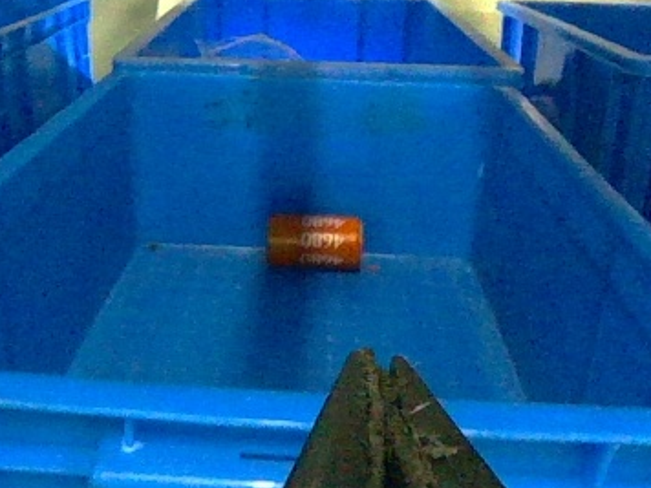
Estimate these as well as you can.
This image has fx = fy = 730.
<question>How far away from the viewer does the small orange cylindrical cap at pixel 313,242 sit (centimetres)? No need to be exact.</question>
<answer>60 cm.</answer>
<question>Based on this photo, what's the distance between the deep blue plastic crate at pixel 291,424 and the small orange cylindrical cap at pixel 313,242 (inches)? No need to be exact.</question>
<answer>16 in.</answer>
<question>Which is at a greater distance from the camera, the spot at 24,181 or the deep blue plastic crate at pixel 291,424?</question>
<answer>The spot at 24,181.</answer>
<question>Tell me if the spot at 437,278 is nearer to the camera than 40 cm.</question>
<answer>No.</answer>
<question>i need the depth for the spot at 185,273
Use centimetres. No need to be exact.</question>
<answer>60 cm.</answer>
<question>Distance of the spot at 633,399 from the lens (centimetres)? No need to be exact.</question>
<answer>32 cm.</answer>
